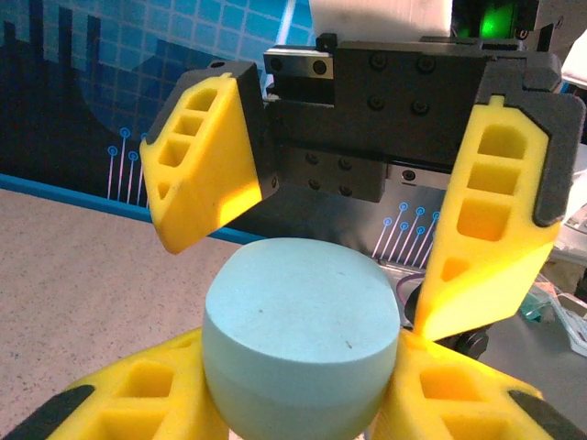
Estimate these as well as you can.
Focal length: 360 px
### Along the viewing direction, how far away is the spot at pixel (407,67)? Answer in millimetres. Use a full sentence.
Along the camera's viewing axis, the spot at pixel (407,67) is 121 mm out.

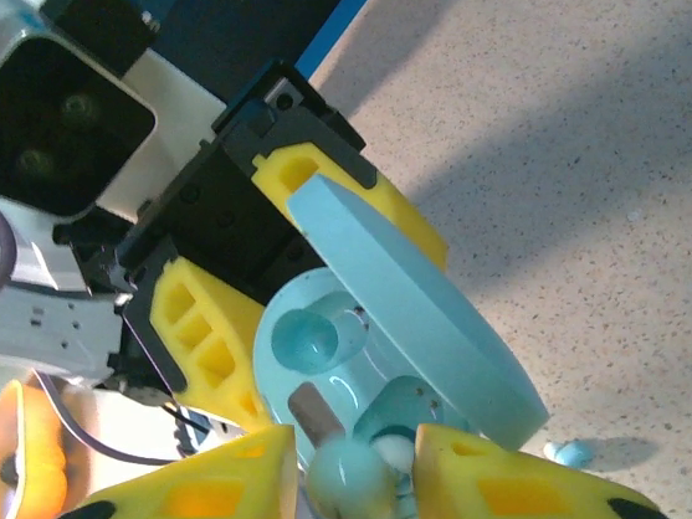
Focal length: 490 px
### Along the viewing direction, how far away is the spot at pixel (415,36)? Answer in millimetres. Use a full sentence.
Along the camera's viewing axis, the spot at pixel (415,36) is 544 mm out.

